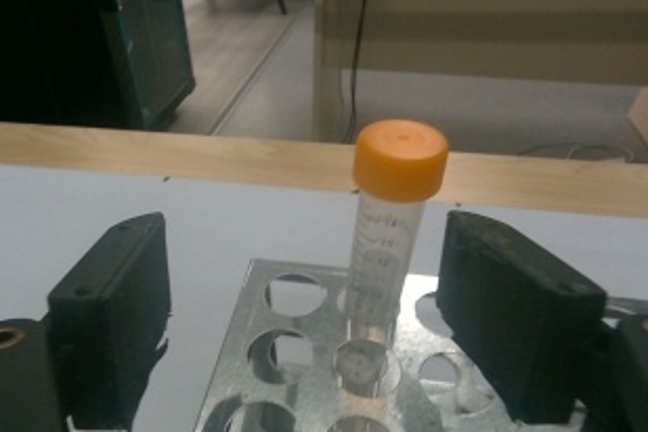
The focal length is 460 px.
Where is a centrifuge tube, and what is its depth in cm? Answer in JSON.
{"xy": [401, 145], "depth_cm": 10.2}
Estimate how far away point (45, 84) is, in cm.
122.9
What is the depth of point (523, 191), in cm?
33.0
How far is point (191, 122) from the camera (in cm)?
189.2
